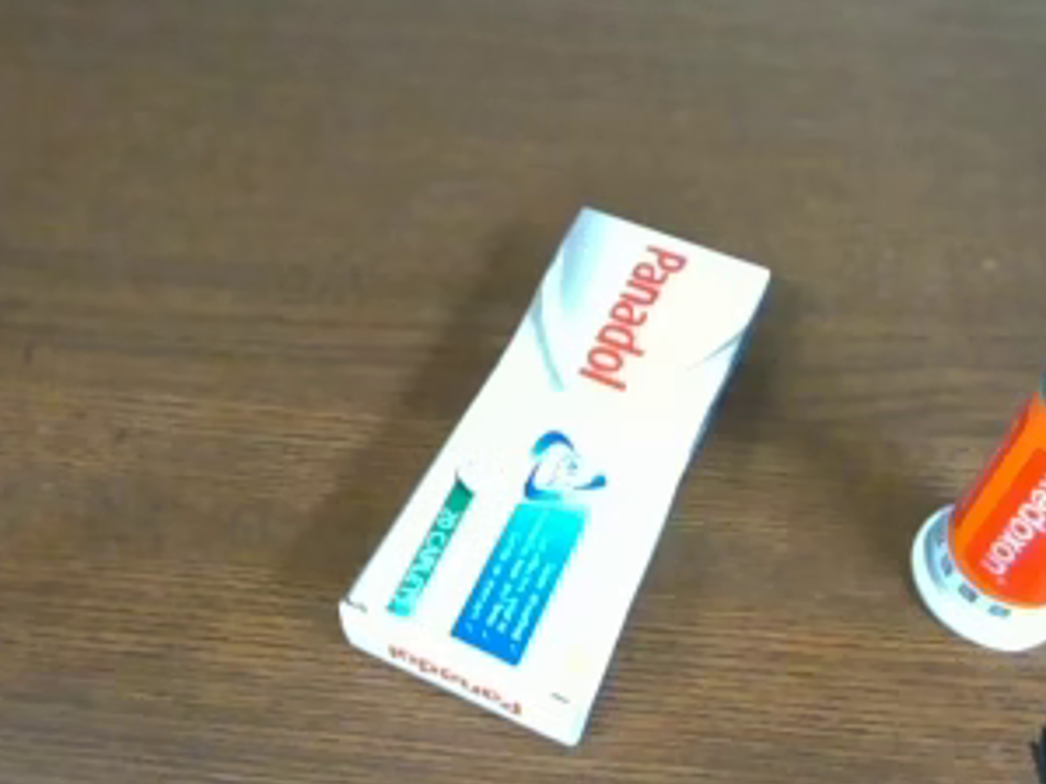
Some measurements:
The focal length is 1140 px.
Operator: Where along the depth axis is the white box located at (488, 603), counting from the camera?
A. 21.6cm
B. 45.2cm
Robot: A
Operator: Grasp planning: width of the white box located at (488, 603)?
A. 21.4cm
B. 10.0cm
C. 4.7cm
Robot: C
